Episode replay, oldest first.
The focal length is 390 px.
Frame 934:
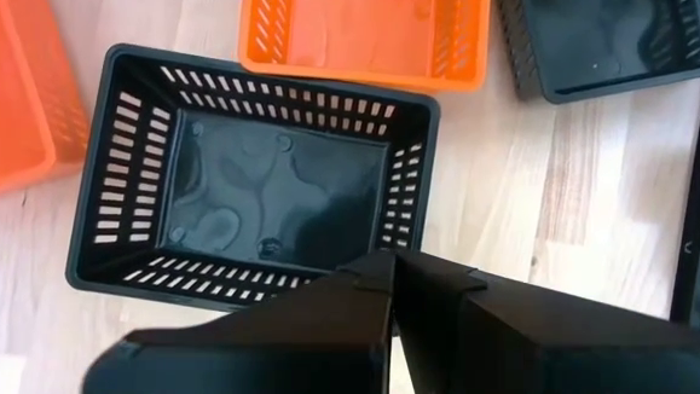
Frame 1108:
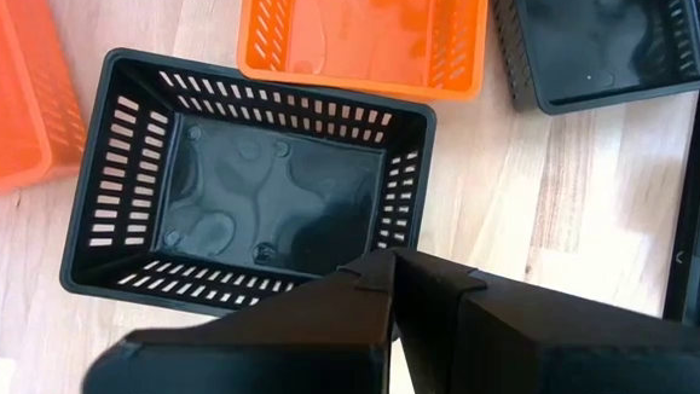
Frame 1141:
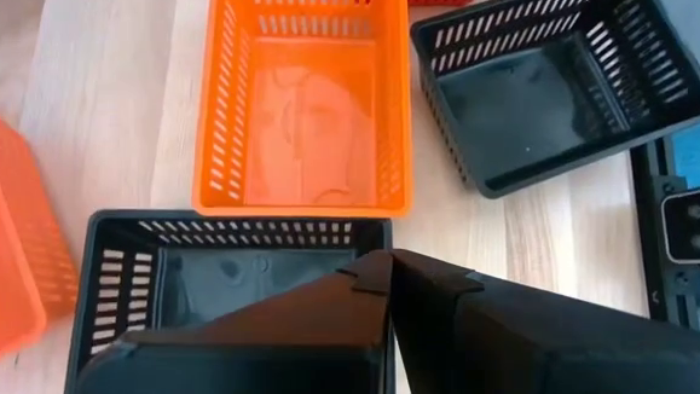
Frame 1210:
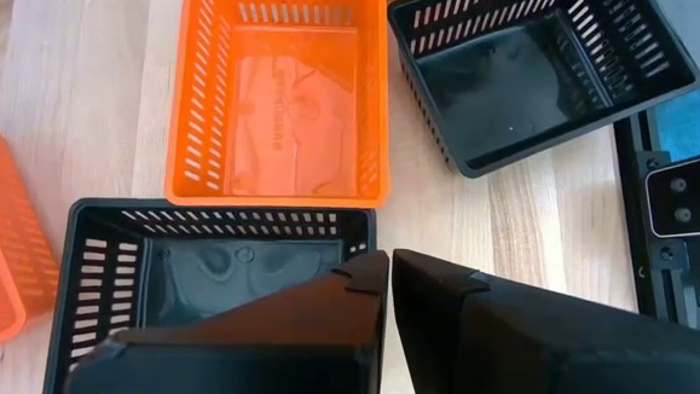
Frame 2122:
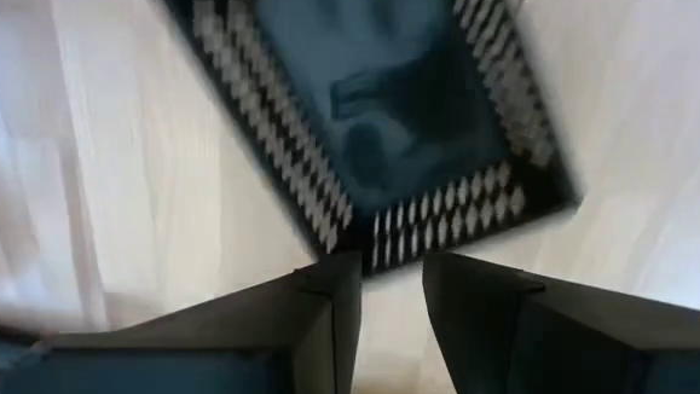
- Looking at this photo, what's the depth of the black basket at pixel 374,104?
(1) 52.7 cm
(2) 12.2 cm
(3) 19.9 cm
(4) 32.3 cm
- 3
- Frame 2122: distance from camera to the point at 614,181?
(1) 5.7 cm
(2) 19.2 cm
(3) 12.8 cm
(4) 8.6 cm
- 2
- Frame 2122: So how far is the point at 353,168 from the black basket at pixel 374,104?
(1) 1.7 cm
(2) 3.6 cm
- 2
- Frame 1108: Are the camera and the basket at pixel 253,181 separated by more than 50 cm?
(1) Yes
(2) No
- 2
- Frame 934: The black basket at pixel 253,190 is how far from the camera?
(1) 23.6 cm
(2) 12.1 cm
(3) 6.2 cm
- 1
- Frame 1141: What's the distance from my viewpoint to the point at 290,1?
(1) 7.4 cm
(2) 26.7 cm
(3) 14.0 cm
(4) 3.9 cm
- 2
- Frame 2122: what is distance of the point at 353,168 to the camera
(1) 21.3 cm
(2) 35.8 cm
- 1
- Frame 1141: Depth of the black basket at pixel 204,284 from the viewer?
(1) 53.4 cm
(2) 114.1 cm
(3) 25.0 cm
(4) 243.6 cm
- 3
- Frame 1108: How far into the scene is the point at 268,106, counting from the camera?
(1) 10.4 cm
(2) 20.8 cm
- 2
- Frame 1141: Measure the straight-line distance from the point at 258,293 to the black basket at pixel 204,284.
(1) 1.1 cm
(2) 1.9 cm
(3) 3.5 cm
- 3
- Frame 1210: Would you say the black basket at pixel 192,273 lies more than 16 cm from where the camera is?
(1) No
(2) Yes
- 2
